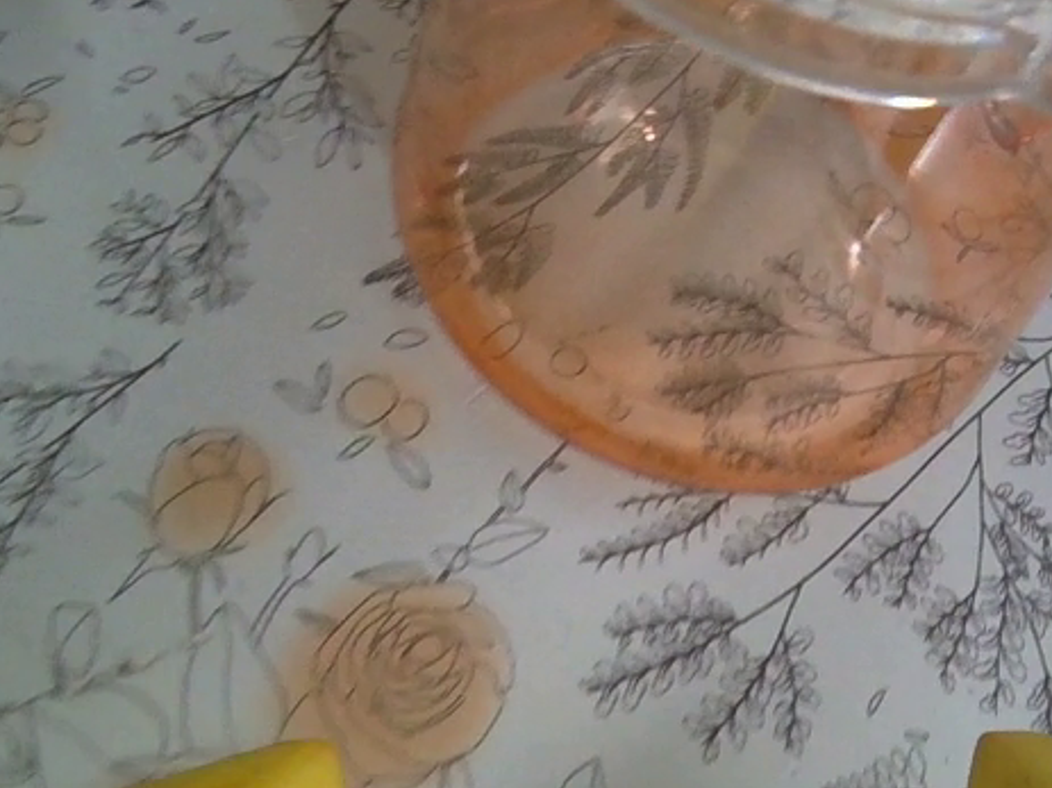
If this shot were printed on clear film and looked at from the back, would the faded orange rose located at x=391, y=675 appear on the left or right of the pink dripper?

Right

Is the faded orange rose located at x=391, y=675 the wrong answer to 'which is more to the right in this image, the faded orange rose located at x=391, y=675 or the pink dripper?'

Yes

